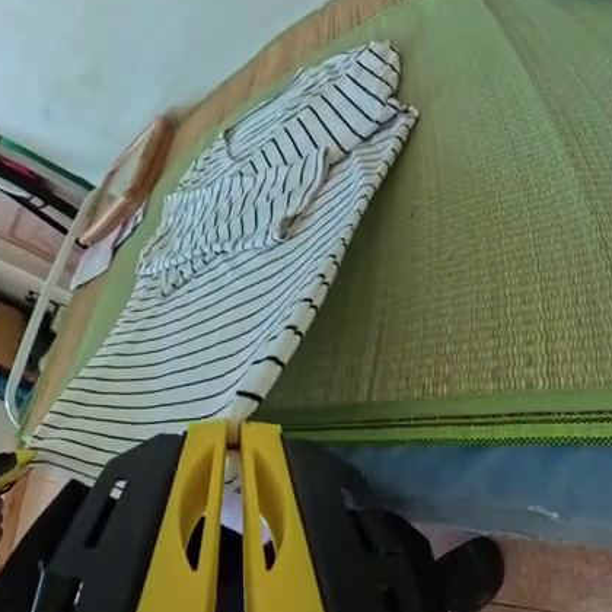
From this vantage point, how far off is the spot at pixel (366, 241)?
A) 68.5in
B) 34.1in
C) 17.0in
C) 17.0in

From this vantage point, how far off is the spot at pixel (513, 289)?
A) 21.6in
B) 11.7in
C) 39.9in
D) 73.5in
B) 11.7in

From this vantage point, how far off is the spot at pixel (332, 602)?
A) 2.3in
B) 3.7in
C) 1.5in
A) 2.3in

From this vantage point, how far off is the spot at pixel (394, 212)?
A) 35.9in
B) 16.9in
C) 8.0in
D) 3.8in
B) 16.9in

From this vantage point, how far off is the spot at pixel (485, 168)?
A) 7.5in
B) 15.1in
B) 15.1in

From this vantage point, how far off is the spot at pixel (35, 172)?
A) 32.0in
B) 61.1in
B) 61.1in

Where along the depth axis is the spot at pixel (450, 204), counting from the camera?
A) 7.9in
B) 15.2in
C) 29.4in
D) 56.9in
B) 15.2in

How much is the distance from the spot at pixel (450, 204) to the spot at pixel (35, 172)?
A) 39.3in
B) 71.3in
B) 71.3in

